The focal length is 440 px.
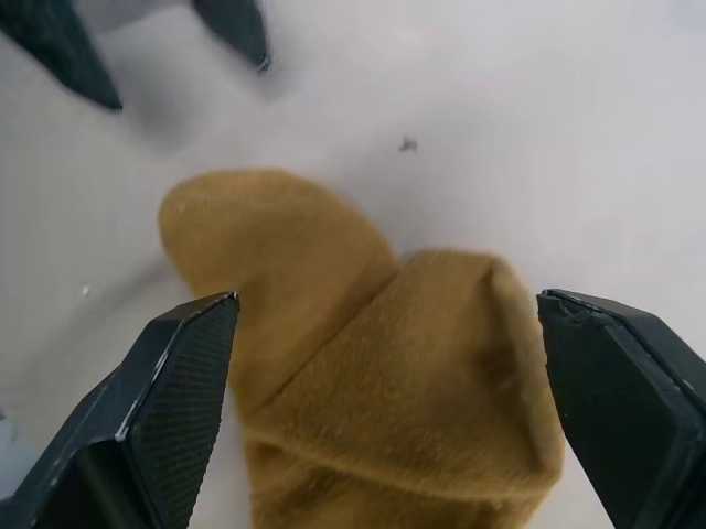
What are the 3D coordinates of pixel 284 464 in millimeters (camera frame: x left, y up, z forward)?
(16, -53, 114)

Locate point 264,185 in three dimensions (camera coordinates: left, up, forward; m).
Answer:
(0.030, 0.029, 0.161)

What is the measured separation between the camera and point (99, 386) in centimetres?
6.4

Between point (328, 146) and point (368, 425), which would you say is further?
point (328, 146)

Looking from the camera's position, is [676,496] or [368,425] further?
[368,425]

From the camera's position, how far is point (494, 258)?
6.16 inches

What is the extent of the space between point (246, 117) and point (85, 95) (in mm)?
70

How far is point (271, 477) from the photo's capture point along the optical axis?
0.373 ft

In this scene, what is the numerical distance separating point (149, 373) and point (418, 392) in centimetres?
7.5

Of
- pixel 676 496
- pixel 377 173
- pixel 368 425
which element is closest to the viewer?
pixel 676 496

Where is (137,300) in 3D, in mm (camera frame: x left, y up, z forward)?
(71, -12, 147)

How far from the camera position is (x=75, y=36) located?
0.411 ft

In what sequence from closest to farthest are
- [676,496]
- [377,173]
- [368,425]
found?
[676,496] → [368,425] → [377,173]

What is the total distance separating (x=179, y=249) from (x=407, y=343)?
0.079m

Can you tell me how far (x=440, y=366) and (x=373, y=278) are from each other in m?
0.034

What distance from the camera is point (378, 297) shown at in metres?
0.132

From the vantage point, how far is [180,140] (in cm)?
17.9

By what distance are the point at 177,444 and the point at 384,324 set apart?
0.232 ft

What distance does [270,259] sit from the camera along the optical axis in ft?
0.430

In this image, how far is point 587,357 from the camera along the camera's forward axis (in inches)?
3.06

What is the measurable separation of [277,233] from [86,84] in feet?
0.238

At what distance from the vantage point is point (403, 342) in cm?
12.4

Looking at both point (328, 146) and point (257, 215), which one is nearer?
point (257, 215)
